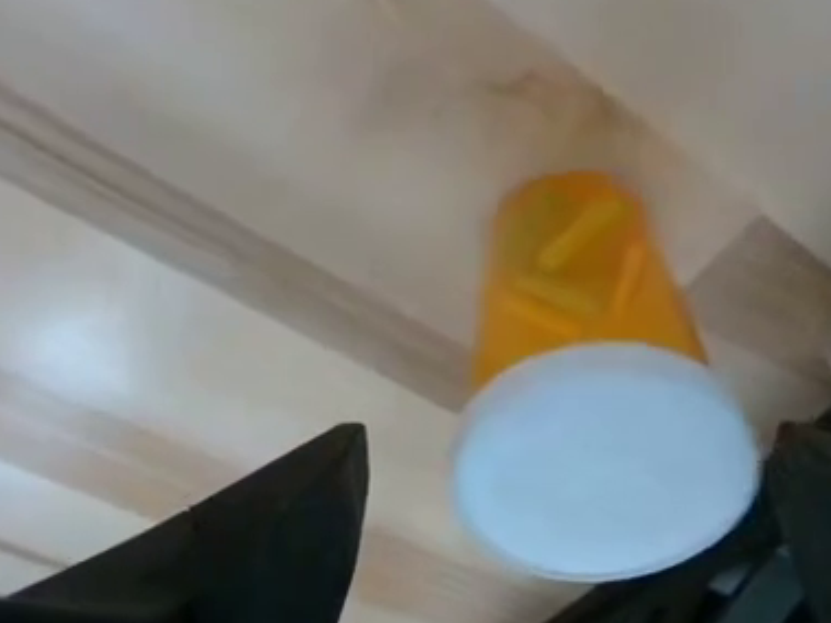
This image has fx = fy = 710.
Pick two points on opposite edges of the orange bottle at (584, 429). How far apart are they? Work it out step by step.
Actual size ~ 7.2 cm
Opposite edges: (491, 232), (652, 571)
Apparent size = sqrt((652 - 491)**2 + (571 - 232)**2) = 375 px
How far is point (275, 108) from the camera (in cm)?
13.9
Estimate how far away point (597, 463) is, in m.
0.105
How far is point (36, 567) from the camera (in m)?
0.228
